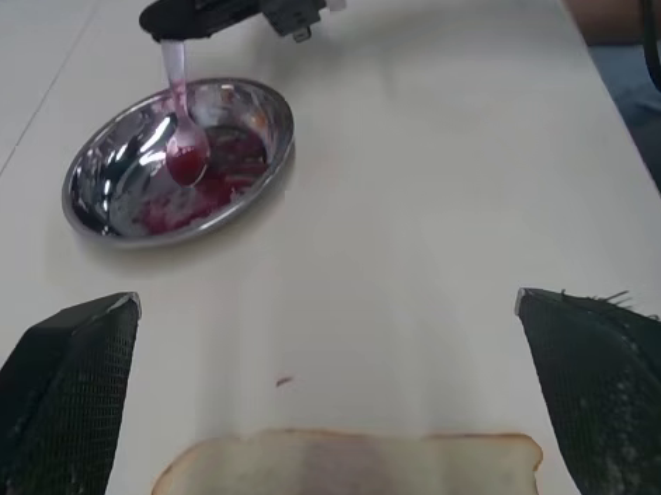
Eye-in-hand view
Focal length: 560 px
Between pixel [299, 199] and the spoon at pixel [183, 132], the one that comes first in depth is pixel [299, 199].
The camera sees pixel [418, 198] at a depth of 28.3 centimeters.
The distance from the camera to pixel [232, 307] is 26.2 centimeters.
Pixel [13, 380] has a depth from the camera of 6.3 centimeters.
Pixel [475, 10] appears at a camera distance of 38.3 centimeters.
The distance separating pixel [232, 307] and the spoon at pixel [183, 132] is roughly 13.9 centimeters.
